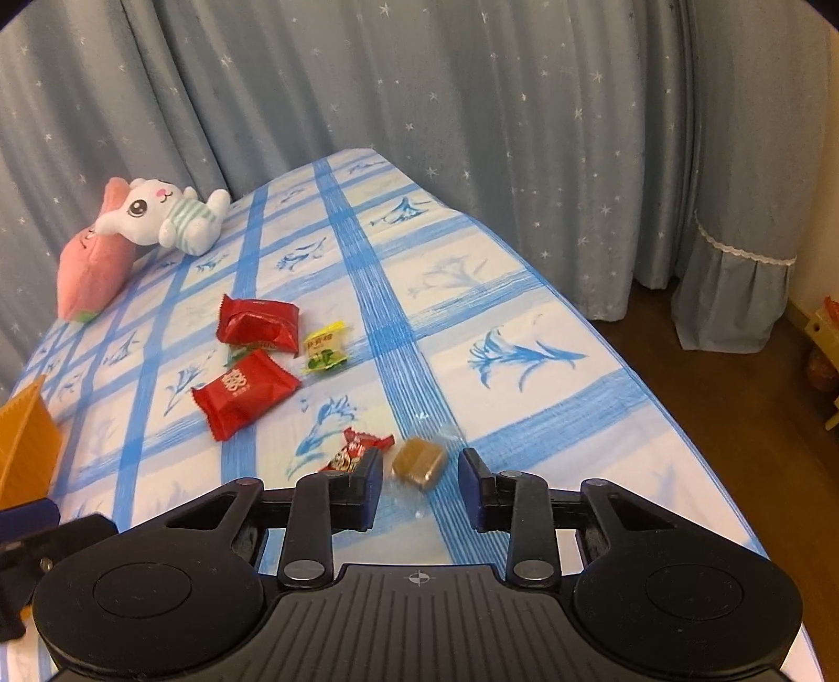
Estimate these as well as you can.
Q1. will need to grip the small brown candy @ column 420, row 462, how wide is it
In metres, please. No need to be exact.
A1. 0.02m

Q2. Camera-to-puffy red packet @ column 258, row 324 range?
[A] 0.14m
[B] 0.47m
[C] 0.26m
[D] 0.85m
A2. [C]

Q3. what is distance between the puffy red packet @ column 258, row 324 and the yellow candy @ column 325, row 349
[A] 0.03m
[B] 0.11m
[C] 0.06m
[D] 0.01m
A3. [C]

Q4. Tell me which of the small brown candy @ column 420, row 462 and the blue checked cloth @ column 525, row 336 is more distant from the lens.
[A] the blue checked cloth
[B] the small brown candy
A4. [A]

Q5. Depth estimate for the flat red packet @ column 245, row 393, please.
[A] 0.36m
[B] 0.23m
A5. [B]

